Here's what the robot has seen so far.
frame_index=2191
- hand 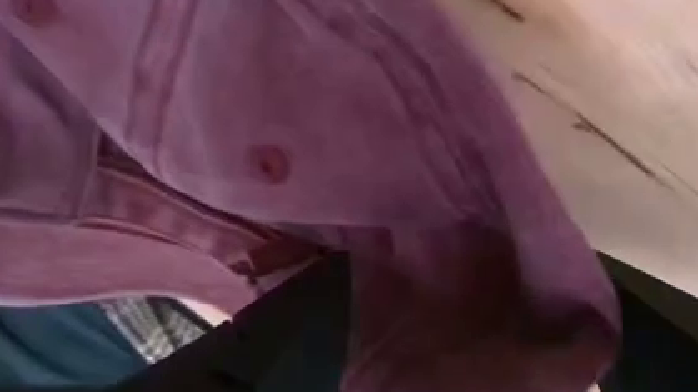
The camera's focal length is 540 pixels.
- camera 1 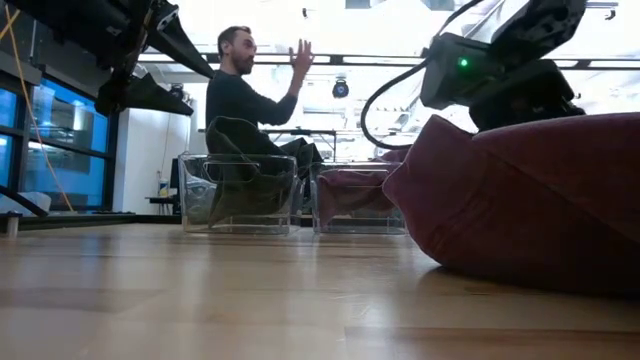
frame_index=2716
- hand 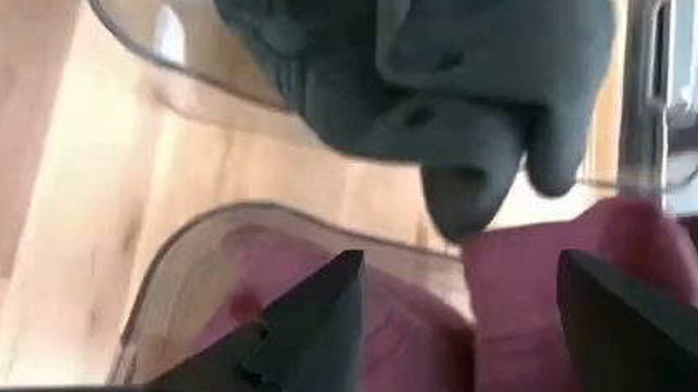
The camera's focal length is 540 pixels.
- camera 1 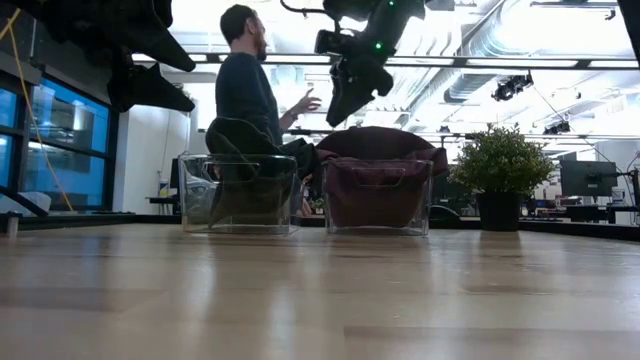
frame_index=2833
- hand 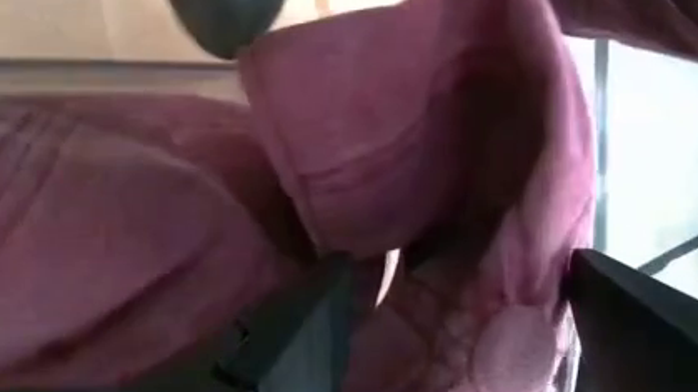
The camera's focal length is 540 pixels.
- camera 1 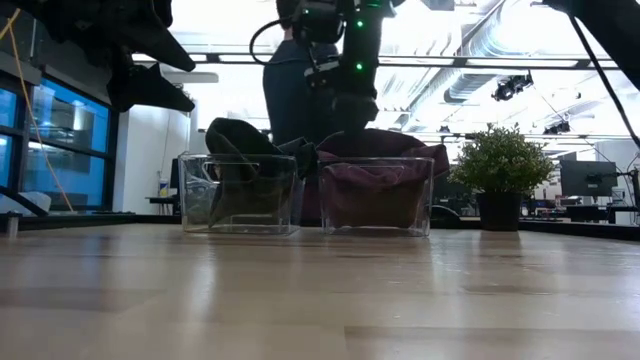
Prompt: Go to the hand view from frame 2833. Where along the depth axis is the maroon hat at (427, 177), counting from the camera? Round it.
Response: 11 cm

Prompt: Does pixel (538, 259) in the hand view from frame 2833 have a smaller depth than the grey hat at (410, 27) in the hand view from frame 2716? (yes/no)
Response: Yes

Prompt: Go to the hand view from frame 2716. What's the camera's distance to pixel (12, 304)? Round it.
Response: 24 cm

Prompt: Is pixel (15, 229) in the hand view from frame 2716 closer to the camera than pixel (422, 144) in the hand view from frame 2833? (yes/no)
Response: No

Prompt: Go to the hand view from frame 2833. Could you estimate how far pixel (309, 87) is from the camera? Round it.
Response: 11 cm

